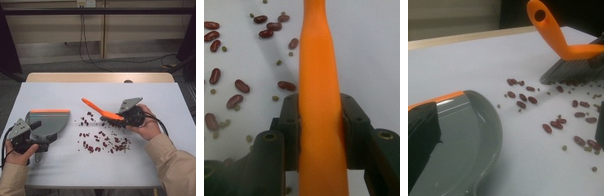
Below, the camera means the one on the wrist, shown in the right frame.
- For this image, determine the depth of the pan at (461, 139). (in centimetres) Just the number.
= 19.7
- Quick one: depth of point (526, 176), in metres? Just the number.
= 0.175
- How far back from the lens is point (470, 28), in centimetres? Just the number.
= 158.4
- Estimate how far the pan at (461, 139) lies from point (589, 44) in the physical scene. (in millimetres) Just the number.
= 242
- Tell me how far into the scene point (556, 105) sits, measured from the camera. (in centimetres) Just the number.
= 27.1
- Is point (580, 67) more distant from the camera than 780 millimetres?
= No.
